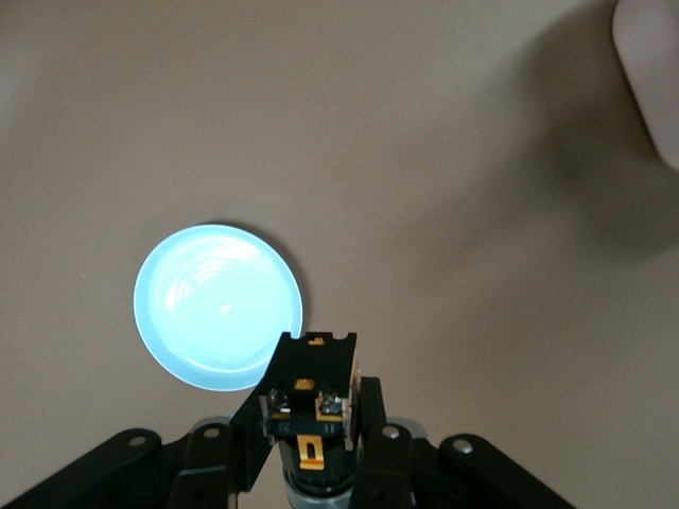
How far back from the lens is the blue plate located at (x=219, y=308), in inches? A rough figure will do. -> 18 inches
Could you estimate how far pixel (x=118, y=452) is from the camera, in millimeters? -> 106 millimeters
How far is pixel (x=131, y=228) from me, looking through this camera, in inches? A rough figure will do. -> 17 inches
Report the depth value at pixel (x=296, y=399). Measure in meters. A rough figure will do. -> 0.12 meters
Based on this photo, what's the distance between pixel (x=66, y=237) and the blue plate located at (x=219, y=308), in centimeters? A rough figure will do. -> 19 centimeters
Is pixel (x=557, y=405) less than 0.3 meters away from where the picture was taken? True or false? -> false
